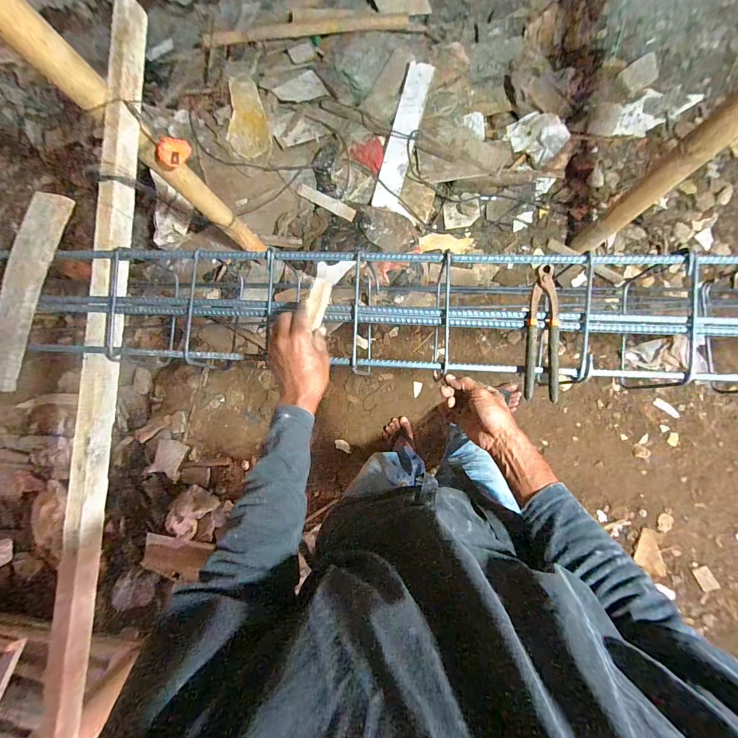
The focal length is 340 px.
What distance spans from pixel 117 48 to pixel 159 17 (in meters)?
1.351

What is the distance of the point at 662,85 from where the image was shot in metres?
1.294

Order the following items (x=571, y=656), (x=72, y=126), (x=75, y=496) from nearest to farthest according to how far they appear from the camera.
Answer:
(x=571, y=656) → (x=75, y=496) → (x=72, y=126)

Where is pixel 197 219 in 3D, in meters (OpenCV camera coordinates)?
(-0.728, -0.633, 1.429)

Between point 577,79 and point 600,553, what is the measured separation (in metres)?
1.664

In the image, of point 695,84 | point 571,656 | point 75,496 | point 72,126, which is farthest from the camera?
point 72,126

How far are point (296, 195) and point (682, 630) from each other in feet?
4.998

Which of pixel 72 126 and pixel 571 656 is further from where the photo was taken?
pixel 72 126

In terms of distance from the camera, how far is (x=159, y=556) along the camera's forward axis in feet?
4.314

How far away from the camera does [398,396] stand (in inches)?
53.27

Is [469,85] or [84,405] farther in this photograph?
[469,85]

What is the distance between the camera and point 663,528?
1119 millimetres

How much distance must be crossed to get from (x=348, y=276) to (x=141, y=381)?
1078mm

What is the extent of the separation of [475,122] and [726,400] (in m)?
1.360

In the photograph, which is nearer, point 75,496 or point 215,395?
point 75,496

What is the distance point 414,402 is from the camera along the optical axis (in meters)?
1.333

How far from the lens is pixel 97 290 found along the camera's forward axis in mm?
653

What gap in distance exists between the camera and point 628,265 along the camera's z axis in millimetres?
1209

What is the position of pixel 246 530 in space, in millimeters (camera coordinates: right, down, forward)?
(-138, 181, 378)

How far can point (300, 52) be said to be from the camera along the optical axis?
4.668ft

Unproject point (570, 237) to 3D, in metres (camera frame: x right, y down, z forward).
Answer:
(0.773, -0.503, 1.294)

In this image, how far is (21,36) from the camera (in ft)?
1.734

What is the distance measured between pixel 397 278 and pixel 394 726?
1.309 metres
